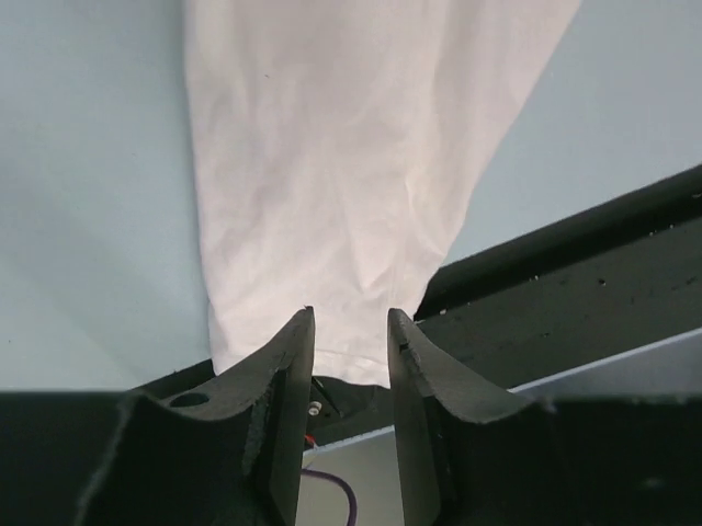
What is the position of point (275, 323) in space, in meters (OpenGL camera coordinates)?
(-0.061, -0.044, -0.332)

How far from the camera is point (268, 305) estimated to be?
1.058 feet

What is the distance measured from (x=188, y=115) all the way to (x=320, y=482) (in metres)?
0.424

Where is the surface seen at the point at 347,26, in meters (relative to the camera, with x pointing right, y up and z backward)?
(-0.004, 0.133, -0.235)

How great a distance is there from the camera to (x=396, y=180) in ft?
0.880

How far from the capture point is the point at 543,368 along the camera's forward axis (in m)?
0.397

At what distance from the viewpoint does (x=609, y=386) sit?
0.418m

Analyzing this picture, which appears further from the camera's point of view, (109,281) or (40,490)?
(109,281)

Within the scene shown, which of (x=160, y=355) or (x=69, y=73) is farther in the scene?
(x=160, y=355)

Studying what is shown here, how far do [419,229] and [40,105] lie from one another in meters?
0.243

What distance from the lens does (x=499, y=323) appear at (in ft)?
1.199

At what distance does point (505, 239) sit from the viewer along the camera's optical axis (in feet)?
1.054

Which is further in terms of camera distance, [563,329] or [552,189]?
[563,329]

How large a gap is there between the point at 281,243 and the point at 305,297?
0.049 meters

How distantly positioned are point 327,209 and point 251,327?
117 mm

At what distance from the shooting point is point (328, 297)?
0.323m

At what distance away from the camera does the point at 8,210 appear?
298mm
